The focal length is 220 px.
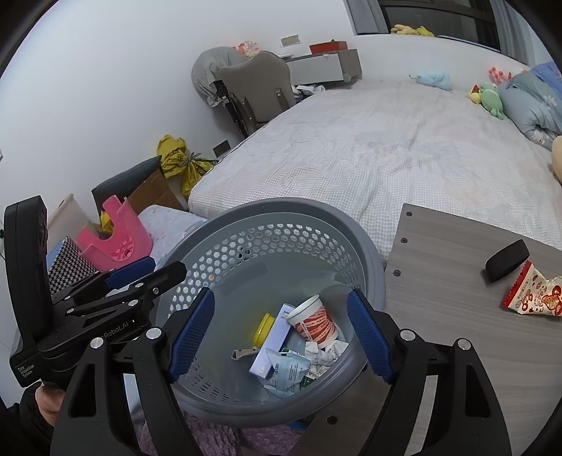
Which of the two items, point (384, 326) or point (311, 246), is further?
point (311, 246)

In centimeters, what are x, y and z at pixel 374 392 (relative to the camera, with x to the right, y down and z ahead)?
(7.2, 12.2, 12.1)

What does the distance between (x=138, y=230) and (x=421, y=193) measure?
2.508 feet

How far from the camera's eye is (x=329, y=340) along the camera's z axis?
0.320 metres

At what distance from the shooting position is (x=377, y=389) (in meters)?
0.123

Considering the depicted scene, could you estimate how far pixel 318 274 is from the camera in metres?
0.322

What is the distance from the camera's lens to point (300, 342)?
370mm

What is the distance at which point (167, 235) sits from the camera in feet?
2.155

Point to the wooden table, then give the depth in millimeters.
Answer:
[450, 316], 136 millimeters

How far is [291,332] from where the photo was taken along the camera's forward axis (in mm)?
371

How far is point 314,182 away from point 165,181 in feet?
3.024

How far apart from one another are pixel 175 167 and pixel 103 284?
129.2 centimetres

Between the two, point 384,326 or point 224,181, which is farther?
point 224,181

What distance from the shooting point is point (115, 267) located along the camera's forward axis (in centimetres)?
50.2

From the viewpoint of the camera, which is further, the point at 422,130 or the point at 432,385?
the point at 422,130

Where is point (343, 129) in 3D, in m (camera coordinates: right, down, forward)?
(0.209, -0.354, 0.644)

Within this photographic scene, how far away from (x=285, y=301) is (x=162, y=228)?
0.553 m

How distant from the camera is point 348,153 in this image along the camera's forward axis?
52.9 cm
